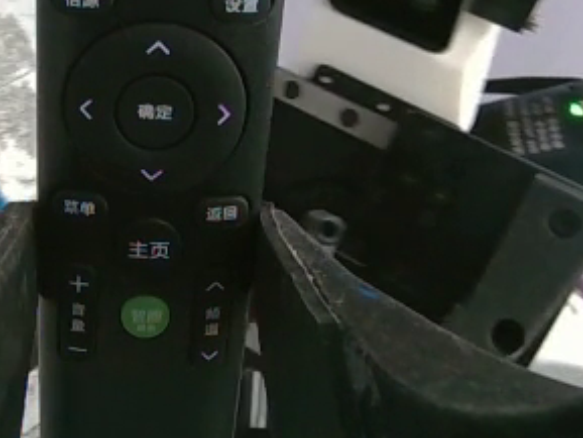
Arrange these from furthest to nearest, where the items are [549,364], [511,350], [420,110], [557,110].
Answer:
[549,364], [557,110], [420,110], [511,350]

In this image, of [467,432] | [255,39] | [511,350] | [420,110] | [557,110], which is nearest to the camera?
[467,432]

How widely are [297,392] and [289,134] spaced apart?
149mm

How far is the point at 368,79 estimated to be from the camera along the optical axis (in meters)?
0.248

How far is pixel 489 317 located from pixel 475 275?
1.4cm

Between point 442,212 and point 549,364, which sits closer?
point 442,212

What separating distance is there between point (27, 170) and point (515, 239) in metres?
0.395

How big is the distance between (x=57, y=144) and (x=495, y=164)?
0.462 ft

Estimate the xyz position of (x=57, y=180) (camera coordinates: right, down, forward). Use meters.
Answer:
(-0.040, -0.006, 0.131)

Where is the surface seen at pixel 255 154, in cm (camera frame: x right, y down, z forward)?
(-0.6, -1.1, 13.5)

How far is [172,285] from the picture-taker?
142mm

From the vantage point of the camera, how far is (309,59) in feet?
0.830

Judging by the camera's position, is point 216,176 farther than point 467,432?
Yes

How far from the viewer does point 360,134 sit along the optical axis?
0.242 metres

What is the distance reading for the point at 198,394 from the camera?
0.153 metres

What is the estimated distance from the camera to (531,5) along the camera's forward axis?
22.5 centimetres

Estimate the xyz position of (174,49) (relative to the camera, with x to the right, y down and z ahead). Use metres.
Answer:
(-0.018, -0.027, 0.123)

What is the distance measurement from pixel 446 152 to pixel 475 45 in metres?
0.033

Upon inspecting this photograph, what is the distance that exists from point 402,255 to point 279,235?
0.396ft

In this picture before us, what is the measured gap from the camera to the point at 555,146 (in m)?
0.287

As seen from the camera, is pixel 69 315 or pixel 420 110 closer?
pixel 69 315

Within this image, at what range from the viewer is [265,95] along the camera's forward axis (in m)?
0.131

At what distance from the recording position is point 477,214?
0.235 m
